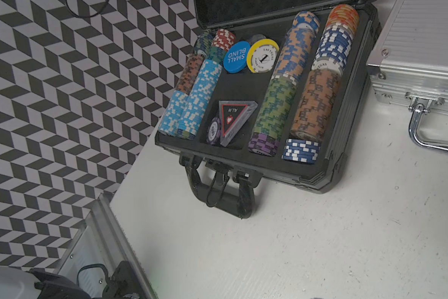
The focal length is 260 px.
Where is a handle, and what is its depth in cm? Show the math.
Location: (210, 193)
Edge pixels: (209, 206), (222, 163)
Size in the image = √((222 - 209)² + (206 - 163)²) = 45 px
True size ≈ 5.7 cm
Distance = focal length · true size / size in the image = 260 · 5.7 / 45 = 32.9 cm
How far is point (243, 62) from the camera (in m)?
0.388
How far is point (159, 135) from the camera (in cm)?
40.8
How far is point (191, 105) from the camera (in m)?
0.383
